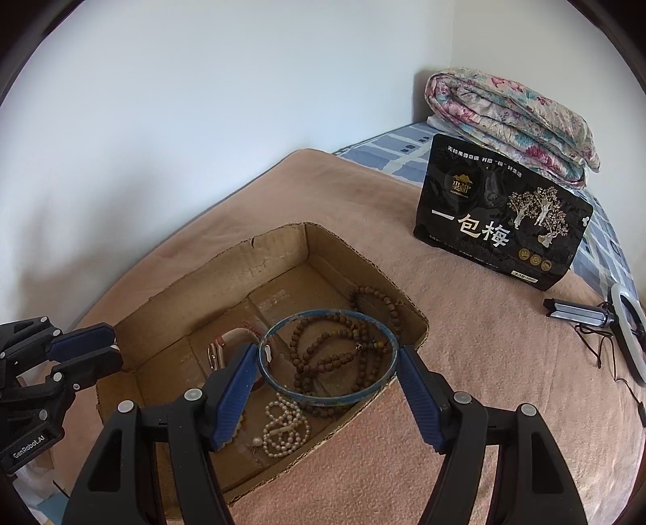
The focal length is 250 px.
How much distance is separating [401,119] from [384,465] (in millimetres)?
981

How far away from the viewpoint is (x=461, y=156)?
0.23 m

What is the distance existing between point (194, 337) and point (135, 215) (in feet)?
0.72

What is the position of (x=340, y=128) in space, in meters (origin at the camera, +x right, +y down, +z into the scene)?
(0.040, -0.383, 0.542)

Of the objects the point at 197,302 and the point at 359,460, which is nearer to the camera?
the point at 359,460

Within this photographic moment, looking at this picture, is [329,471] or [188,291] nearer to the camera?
[329,471]

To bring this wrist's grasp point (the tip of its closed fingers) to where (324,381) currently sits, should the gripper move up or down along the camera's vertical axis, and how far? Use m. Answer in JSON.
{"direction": "down", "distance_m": 0.050}

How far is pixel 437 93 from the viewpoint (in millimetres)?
652

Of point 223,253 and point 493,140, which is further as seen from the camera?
point 493,140

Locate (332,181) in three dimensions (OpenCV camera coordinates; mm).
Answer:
(14, -176, 416)

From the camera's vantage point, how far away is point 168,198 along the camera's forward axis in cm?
31.5

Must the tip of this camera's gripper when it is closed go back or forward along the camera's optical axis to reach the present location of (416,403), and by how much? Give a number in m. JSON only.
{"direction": "back", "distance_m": 0.043}

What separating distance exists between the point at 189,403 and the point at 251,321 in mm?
174

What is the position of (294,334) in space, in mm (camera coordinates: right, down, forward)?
(-29, 50, 228)

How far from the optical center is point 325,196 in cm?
38.7

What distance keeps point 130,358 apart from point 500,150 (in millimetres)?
1129

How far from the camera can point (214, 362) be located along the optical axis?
19.4 centimetres

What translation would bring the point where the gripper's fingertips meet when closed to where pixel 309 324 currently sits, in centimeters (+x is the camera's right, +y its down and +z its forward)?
(-1.5, 0.6, 10.6)

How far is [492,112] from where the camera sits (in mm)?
584

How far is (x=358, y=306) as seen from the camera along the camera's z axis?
0.24m

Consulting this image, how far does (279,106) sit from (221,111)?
0.12 metres

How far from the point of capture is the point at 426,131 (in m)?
0.74

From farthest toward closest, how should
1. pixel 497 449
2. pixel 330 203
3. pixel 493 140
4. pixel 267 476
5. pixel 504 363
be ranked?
pixel 493 140 > pixel 330 203 > pixel 504 363 > pixel 497 449 > pixel 267 476

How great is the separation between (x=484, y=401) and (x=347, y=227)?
276 millimetres

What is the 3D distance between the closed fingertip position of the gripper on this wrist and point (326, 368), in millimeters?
87

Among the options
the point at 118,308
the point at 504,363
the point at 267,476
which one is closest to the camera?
the point at 267,476

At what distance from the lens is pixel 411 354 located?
10.5 cm
